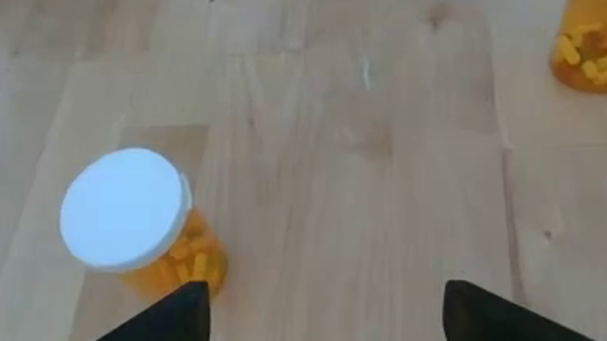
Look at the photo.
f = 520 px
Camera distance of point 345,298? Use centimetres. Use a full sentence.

Relative to the camera, point 345,298 sits at a depth of 20.9 cm.

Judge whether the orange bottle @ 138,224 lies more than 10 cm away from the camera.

yes

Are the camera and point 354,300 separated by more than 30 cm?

no

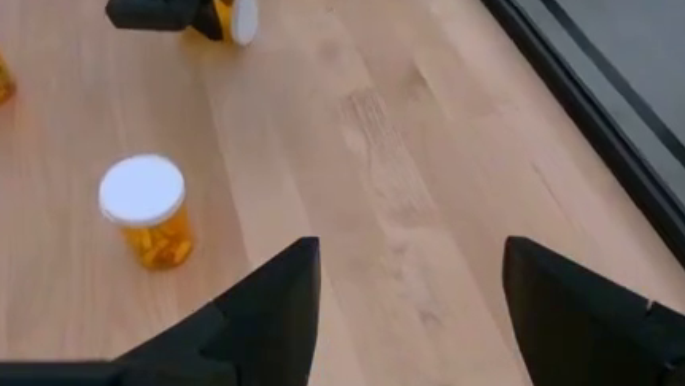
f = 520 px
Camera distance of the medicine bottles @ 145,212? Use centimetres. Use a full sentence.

Relative to the camera, the medicine bottles @ 145,212 sits at a depth of 27.9 cm.

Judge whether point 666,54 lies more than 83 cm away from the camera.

yes

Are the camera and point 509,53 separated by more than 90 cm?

no

